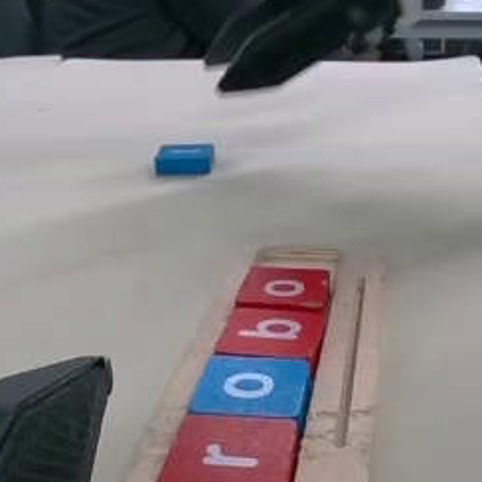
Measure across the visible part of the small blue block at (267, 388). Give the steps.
Actual size ≈ 3.0 cm
Endpoints: (200, 382), (308, 392)
Apparent size = √((308 − 200)² + (392 − 382)²) = 108 px
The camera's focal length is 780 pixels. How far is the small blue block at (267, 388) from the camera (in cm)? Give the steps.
Depth = focal length × actual size ÷ apparent size = 780 × 3.0 ÷ 108 = 21.7 cm
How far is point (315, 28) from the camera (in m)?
0.366
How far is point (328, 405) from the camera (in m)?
0.206
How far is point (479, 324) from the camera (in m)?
0.272
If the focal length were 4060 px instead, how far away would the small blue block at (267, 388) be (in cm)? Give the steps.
Depth = focal length × actual size ÷ apparent size = 4060 × 3.0 ÷ 108 = 112.8 cm
